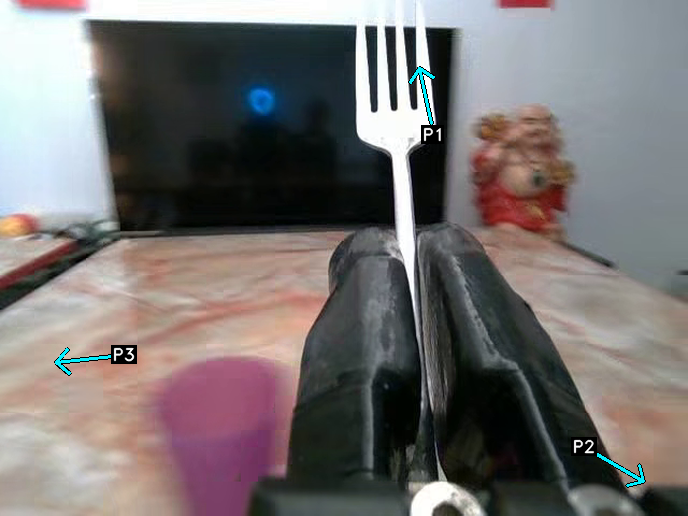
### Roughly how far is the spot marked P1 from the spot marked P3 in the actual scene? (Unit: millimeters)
448

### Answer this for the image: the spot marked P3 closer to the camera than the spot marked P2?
Nope.

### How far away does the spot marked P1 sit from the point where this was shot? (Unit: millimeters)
132

